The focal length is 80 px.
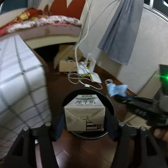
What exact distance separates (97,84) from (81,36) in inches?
25.83

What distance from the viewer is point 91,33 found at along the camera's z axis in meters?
0.791

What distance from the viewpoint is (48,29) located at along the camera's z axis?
0.529m

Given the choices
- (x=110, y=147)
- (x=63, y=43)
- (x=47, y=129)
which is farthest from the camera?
(x=63, y=43)

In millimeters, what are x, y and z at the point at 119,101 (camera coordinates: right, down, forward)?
(84, 40, 169)

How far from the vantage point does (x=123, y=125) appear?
0.221 feet

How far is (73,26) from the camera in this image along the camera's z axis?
68.9 cm

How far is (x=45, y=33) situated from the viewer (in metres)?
0.534

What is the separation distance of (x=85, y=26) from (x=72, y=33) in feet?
0.679

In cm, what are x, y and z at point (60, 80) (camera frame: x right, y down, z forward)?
(-21.7, -3.2, 71.5)

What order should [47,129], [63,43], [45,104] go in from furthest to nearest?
[63,43] > [45,104] > [47,129]

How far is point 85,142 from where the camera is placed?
0.386 m

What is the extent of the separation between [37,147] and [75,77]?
0.680 m

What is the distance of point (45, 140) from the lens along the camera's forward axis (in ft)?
0.154

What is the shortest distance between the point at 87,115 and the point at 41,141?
0.196 ft

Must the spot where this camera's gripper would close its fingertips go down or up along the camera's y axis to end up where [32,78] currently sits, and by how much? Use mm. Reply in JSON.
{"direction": "up", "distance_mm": 52}

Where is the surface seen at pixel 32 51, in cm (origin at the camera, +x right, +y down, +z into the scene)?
(-11.2, -7.3, 13.6)

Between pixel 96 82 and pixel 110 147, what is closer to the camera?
pixel 110 147

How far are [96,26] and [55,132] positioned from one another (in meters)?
0.967

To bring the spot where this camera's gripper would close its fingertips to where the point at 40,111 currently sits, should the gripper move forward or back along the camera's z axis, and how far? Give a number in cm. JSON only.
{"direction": "forward", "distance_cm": 2.8}

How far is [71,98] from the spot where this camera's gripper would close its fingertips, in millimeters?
247

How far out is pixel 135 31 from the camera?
38.4 centimetres

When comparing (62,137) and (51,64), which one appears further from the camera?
(51,64)

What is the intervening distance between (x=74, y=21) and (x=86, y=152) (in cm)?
112.7

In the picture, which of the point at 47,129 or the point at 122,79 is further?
the point at 122,79

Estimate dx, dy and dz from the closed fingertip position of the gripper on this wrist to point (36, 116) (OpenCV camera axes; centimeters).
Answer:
(-11.7, 3.8, 2.9)

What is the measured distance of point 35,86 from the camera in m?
0.109
